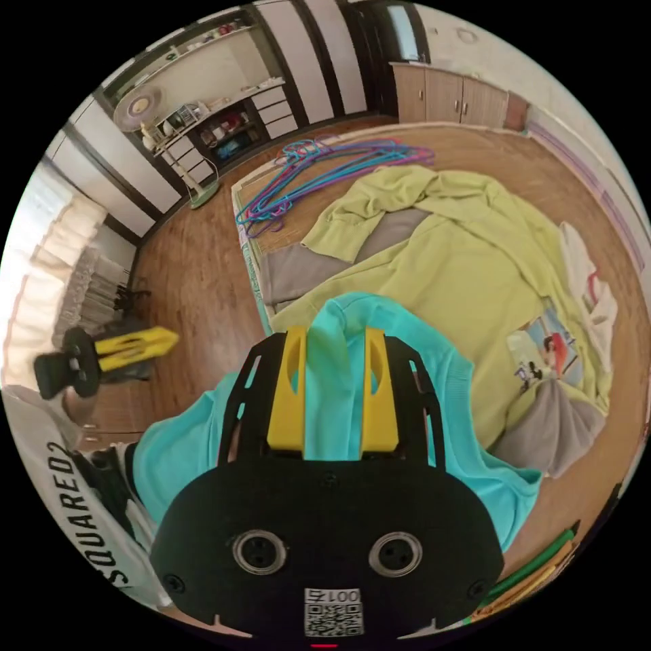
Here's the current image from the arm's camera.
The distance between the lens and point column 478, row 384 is 18.6 cm.
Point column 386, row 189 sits 30.6 cm from the camera.
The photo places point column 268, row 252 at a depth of 34.9 cm.
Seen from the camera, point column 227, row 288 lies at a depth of 119.4 cm.
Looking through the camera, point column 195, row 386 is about 105.6 cm away.
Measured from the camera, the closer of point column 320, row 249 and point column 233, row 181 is point column 320, row 249.
